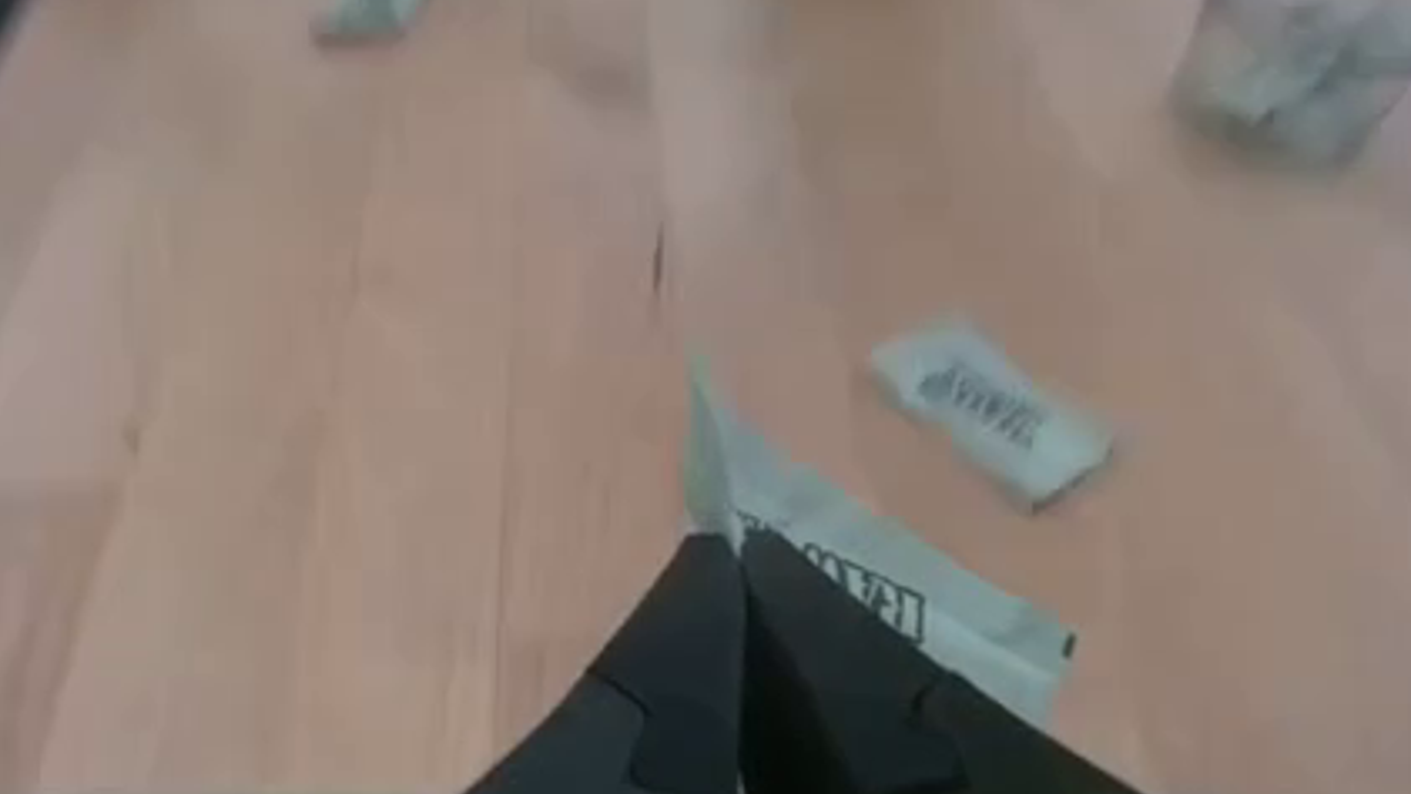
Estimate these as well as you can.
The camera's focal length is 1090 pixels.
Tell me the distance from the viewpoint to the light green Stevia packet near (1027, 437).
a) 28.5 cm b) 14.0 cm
a

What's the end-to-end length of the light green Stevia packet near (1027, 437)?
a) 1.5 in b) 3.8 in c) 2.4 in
c

